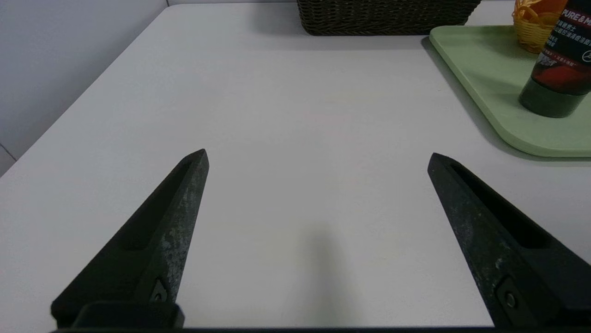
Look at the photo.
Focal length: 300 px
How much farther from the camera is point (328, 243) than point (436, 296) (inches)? about 1.0 in
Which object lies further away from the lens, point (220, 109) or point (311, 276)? point (220, 109)
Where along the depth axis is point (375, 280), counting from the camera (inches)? about 7.1 in
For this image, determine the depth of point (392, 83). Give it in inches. about 13.3 in
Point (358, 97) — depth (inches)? about 12.6 in
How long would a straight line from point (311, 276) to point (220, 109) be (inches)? about 7.9 in
